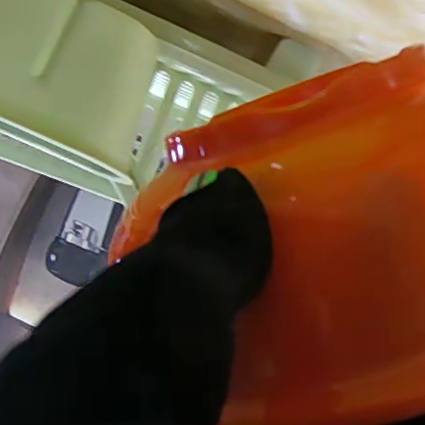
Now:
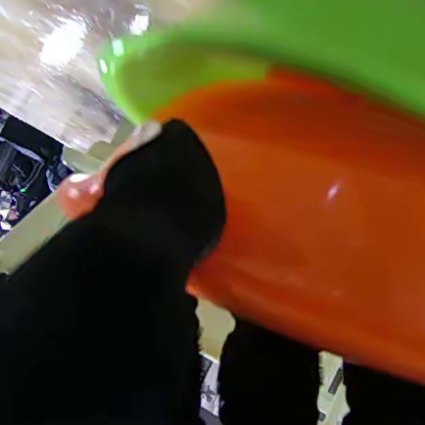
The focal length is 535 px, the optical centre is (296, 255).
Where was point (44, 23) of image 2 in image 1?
out of view
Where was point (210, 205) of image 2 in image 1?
on the gripper
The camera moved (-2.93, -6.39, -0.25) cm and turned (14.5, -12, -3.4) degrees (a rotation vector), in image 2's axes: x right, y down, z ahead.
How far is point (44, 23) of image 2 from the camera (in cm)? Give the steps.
Match in image 1: out of view, so can't triangulate
Depth: about 35.6 cm
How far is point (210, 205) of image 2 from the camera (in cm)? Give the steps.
Match in image 1: it moves with the camera, so can't triangulate
Depth: about 9.1 cm
